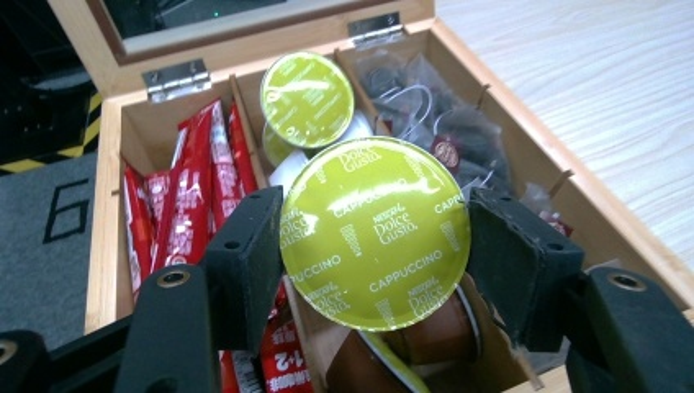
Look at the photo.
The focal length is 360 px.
| viewer distance to the spot at pixel (221,30) | 23 cm |
| camera range to the spot at pixel (688,231) | 23 cm |
| the spot at pixel (447,110) camera distance | 21 cm |
| the green cappuccino capsule at (375,233) distance from the spot at pixel (532,266) | 3 cm |
| est. distance the spot at pixel (547,254) to the spot at pixel (688,231) | 24 cm |
| true distance the spot at pixel (447,110) to the spot at pixel (43,154) | 142 cm |
| the spot at pixel (218,221)-the green cappuccino capsule at (375,233) closer to camera | the green cappuccino capsule at (375,233) |
| depth at the spot at pixel (532,266) | 7 cm |
